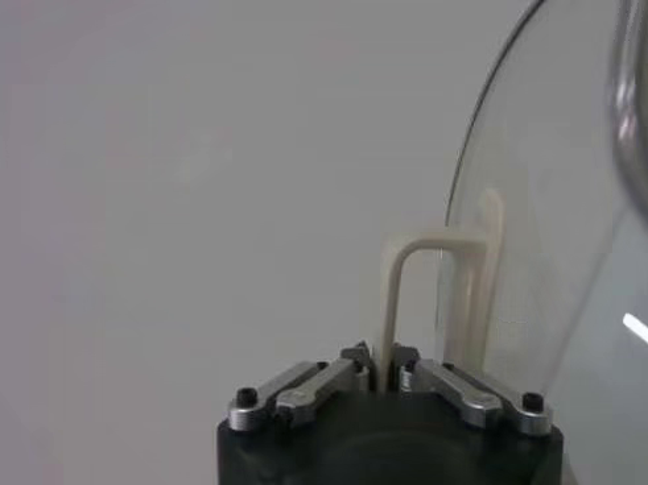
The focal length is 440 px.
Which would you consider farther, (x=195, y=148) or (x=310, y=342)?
(x=310, y=342)

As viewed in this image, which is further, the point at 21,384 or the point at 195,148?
the point at 21,384

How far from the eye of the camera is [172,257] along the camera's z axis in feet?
2.10

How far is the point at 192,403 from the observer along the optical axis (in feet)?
2.45

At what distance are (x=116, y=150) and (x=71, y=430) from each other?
1.719ft

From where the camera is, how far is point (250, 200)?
0.59m

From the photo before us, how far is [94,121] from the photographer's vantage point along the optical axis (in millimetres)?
574

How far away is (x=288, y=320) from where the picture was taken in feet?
2.16

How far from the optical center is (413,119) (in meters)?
0.52

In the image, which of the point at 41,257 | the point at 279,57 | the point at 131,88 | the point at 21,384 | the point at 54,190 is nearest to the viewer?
the point at 279,57

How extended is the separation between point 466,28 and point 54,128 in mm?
524

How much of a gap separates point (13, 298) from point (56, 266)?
0.317 feet

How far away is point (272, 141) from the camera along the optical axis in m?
0.55

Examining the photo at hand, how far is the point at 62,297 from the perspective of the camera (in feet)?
2.26

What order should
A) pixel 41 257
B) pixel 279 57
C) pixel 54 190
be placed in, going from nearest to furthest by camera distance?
pixel 279 57 → pixel 54 190 → pixel 41 257

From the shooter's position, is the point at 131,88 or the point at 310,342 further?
the point at 310,342

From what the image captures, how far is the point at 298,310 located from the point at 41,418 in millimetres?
514

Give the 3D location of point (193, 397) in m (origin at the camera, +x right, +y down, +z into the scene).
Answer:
(-0.216, 0.258, 0.740)

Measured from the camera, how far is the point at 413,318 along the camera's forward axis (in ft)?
2.05

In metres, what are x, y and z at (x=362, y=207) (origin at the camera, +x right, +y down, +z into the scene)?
(0.052, -0.046, 0.572)

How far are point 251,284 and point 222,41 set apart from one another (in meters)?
0.32

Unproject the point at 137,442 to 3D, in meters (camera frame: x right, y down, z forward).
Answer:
(-0.327, 0.353, 0.790)

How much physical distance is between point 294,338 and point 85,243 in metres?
0.33
